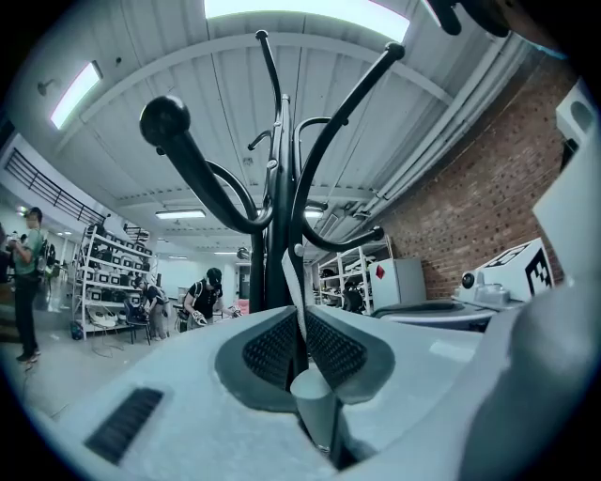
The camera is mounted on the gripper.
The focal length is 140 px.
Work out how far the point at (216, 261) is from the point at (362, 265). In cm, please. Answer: 467
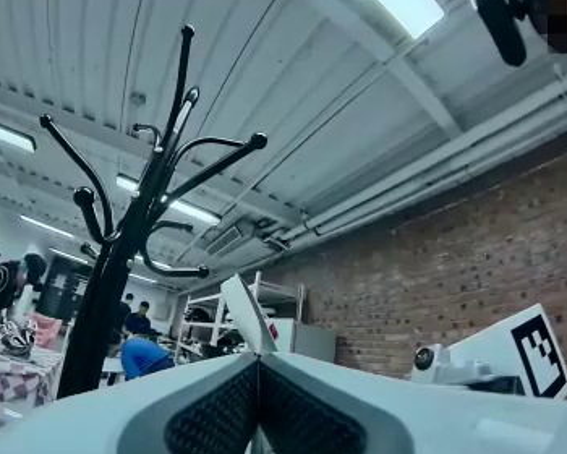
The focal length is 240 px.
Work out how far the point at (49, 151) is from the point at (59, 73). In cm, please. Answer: 147
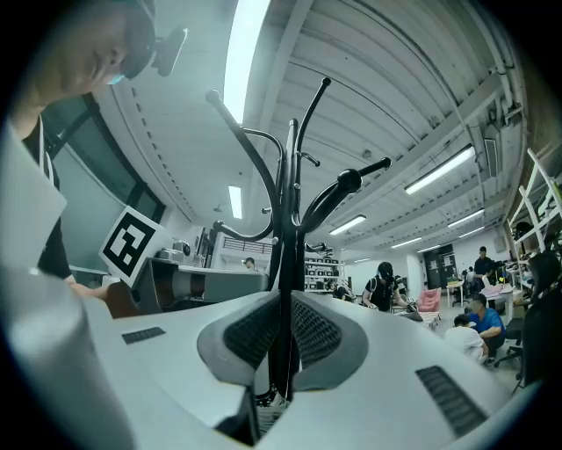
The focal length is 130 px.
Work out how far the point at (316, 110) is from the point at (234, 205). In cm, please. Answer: 207
